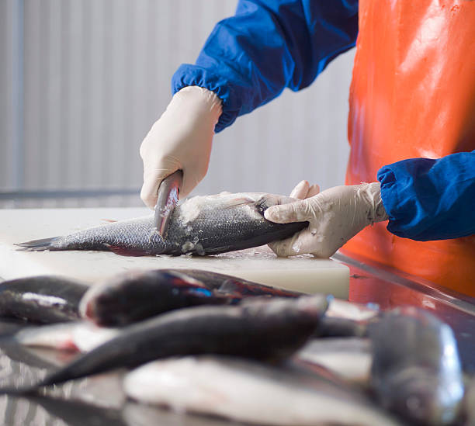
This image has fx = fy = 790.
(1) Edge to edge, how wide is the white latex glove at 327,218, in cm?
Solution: 10.1 centimeters or so.
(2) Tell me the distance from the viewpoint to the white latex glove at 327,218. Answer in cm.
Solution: The depth is 110.9 centimeters.
